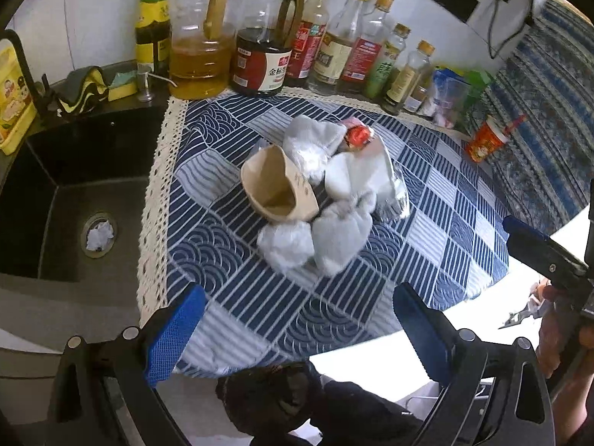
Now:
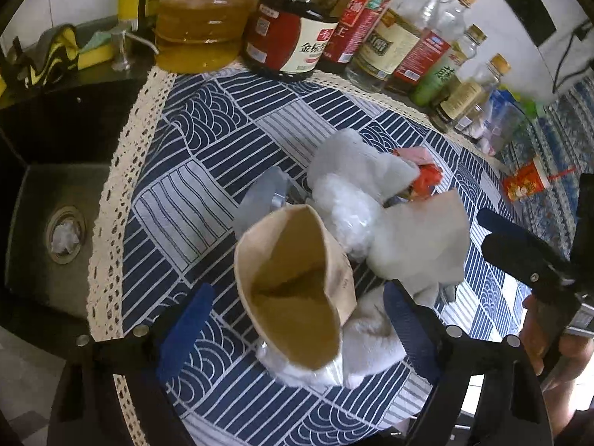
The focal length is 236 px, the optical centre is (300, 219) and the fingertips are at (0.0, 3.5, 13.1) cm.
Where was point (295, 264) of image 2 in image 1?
[274, 181]
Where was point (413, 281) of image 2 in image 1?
[356, 193]
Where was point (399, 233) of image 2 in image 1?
[343, 168]
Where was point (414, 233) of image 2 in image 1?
[354, 168]
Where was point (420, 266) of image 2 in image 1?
[359, 185]
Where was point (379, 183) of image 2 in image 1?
[322, 138]
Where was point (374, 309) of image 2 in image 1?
[331, 211]
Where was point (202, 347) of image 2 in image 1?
[222, 251]
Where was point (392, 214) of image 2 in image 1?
[338, 159]
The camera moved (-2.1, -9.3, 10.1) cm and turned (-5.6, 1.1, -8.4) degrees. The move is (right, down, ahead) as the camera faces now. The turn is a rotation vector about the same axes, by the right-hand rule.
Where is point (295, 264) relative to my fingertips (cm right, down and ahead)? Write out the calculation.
Match in image 1: (274, 181)
Lens distortion: small
Corrected for the turn = (274, 181) rotated by (5.6, -1.1, 8.4) degrees = (276, 153)
Shift in y = 153 - 264 = -111 px
Pixels from centre = 153 - 219 = -66 px
Depth = (focal length · move down - pixels from centre · move ahead) / shift = (236 · (-9.3) - (-66) · 10.1) / (-111) = (-2194.8 - (-666.6)) / (-111) = -1528.2 / (-111) = 13.8 cm
Right of the camera = (x - centre x) · depth / focal length = (295 - 300) · 13.8 / 236 = -0.3 cm
Down from the camera = (y - centre y) · depth / focal length = (264 - 219) · 13.8 / 236 = 2.6 cm
From the fingertips = (right, down, depth) - fingertips = (-0.3, 2.6, 13.8) - (0.0, 3.5, 13.1) = (-0.3, -0.9, 0.7) cm
If I closed now, would that point be between the fingertips? maybe
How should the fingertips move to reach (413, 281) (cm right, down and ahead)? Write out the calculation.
Match in image 1: (356, 193)
Lens distortion: too large to triangulate
Depth by eye ≈ 16.0 cm
Right of the camera ≈ 8.6 cm
Down from the camera ≈ 4.7 cm
From the fingertips = (right, down, depth) - fingertips = (8.6, 4.7, 16.0) - (0.0, 3.5, 13.1) = (8.6, 1.2, 2.9) cm
If I closed now, would that point be between the fingertips? no
